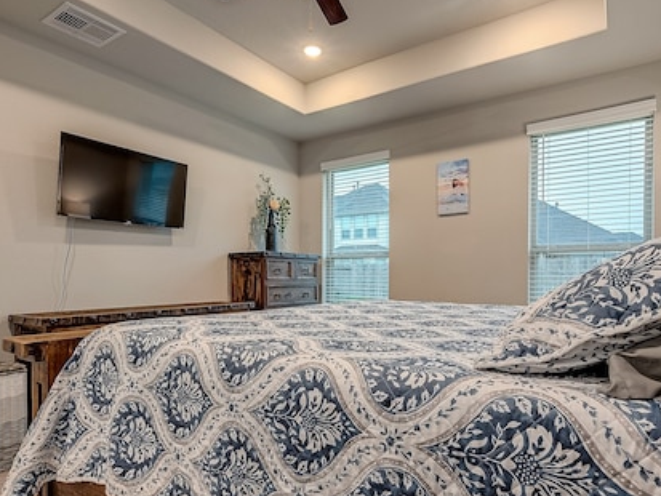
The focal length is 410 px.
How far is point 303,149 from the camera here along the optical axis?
5.16 metres

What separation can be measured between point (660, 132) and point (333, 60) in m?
2.75

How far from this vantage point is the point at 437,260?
4.07 meters

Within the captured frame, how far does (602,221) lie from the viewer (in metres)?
3.30

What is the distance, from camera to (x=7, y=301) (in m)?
2.80

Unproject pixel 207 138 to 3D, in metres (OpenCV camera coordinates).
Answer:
(-1.16, -1.03, 4.14)

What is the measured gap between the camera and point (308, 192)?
200 inches

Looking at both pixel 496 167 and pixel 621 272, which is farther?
pixel 496 167

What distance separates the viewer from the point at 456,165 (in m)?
4.00

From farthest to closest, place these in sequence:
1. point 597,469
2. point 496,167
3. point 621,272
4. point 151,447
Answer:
point 496,167 > point 151,447 > point 621,272 > point 597,469

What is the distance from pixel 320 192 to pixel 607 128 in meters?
2.91

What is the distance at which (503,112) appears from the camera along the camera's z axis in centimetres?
378

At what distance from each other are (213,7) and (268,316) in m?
2.55

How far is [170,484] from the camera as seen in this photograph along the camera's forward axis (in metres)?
1.03

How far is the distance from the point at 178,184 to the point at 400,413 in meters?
3.46

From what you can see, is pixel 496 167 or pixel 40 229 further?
pixel 496 167

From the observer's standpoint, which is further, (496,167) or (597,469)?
(496,167)

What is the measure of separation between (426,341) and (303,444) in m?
0.53

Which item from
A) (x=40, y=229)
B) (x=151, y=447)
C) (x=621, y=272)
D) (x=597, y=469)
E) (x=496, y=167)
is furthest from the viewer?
(x=496, y=167)

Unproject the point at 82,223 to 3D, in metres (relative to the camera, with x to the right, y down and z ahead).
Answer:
(-1.83, -0.17, 3.21)

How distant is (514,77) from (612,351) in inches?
131

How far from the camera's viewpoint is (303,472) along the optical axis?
0.83m

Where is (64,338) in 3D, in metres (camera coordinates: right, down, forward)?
(-0.89, 0.31, 1.44)
